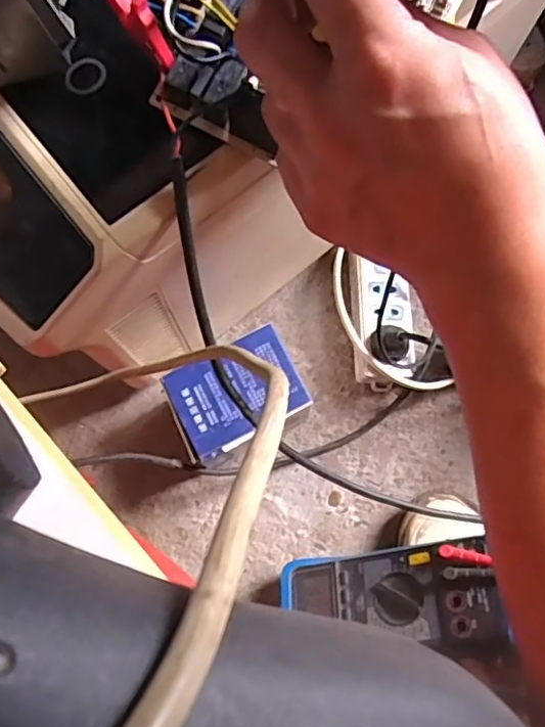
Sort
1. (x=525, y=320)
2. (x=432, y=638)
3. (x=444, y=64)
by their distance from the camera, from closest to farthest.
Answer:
1. (x=444, y=64)
2. (x=525, y=320)
3. (x=432, y=638)

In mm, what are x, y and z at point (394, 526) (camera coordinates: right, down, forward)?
(116, 156, 562)

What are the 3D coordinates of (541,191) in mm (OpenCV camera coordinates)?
(91, -58, 207)

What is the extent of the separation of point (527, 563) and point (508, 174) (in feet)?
0.460

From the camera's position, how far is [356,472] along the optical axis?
592mm

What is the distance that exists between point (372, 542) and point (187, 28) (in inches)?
17.90

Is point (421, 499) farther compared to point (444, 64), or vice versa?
point (421, 499)

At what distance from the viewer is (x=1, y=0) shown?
28.5 cm

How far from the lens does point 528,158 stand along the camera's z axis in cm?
20.3

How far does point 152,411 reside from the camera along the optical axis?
603mm

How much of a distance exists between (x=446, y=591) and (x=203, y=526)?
0.237m

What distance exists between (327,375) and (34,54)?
387 mm

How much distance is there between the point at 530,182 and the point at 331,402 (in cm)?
41.2

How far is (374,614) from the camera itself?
19.27 inches

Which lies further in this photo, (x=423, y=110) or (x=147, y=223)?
(x=147, y=223)

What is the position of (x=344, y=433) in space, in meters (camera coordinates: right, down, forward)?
(0.072, 0.071, 0.601)

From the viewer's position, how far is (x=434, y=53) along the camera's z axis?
0.624ft

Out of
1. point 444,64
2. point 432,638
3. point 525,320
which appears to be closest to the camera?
point 444,64

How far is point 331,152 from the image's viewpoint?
8.30 inches

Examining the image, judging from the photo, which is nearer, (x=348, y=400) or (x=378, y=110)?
(x=378, y=110)

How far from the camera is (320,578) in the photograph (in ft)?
1.759

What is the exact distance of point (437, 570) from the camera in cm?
48.1

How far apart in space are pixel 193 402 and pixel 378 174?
0.343m
